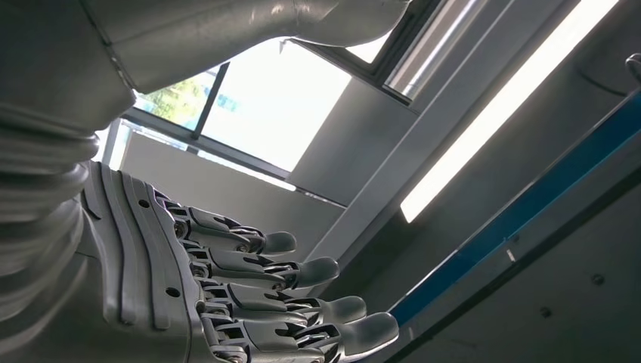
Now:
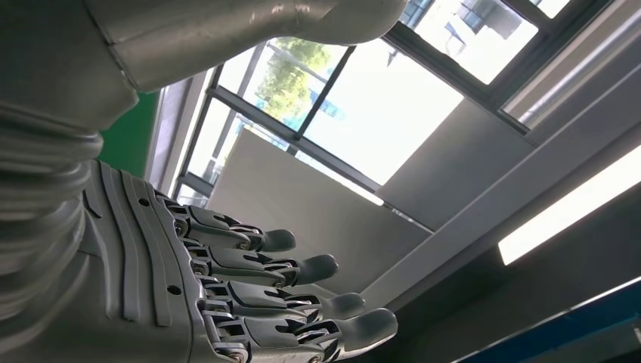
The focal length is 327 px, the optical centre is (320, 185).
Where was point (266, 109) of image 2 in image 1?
[156, 111]
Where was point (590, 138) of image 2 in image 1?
[458, 101]
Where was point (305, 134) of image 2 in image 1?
[203, 132]
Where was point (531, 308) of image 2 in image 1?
[437, 255]
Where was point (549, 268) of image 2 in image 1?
[445, 218]
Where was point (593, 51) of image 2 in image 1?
[449, 27]
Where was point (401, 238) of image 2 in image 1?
[319, 219]
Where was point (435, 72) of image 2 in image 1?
[322, 55]
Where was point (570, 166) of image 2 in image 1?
[447, 128]
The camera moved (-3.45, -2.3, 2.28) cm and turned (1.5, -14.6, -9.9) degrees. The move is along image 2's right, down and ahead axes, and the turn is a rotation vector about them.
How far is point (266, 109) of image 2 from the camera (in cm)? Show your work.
Match in image 1: (156, 111)
Lens distortion: small
Corrected for the turn = (156, 111) rotated by (-1.5, 14.6, 9.9) degrees = (263, 108)
Disparity in x = 263 − 266 = -3 px, too small to triangulate
Estimated depth ≈ 255.1 cm
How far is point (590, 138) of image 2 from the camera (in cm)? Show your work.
Match in image 1: (458, 101)
Lens distortion: small
Corrected for the turn = (458, 101) rotated by (-1.5, 14.6, 9.9) degrees = (584, 134)
Disparity in x = 584 − 590 = -6 px, too small to triangulate
Estimated depth ≈ 205.7 cm
